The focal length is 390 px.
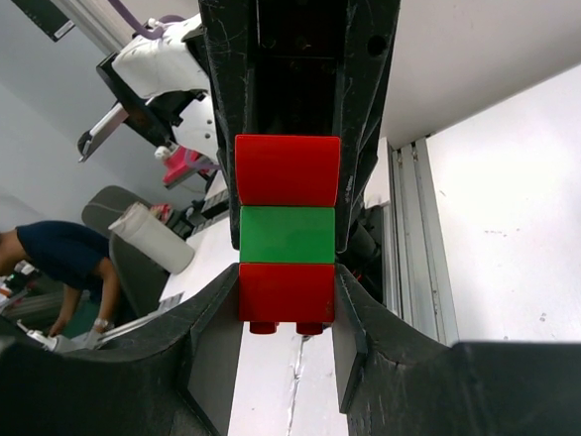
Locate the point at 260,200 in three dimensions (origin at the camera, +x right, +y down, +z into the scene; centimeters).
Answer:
(-1.0, -0.5, 12.5)

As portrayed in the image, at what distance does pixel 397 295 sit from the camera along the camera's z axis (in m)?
0.495

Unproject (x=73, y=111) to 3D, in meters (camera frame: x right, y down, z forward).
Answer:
(-1.374, -0.676, 2.501)

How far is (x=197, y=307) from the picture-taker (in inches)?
3.88

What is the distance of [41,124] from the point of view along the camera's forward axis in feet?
8.309

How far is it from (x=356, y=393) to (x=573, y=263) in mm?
411

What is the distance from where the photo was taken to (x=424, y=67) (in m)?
0.664

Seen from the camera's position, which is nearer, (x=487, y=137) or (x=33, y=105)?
(x=487, y=137)

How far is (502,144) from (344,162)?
19.78 inches

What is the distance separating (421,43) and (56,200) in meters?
2.700

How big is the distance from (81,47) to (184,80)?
2.331 meters

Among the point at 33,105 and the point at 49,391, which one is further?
the point at 33,105

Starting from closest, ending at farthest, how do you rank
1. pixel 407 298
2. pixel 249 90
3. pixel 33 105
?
pixel 249 90 < pixel 407 298 < pixel 33 105

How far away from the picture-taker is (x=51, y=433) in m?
0.041

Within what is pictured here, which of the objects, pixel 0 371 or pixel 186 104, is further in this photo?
pixel 186 104

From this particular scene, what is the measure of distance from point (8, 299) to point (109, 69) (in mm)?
2394

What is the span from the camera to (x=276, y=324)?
138mm

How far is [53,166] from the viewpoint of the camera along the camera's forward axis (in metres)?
2.613

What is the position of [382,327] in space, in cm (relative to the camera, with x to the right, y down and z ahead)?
(2.0, 2.4, 8.4)

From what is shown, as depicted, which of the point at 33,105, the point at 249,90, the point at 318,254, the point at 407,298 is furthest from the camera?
the point at 33,105

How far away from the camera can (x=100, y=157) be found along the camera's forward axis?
272.5cm

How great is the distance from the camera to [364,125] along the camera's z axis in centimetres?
15.5

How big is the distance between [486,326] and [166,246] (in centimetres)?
71.4
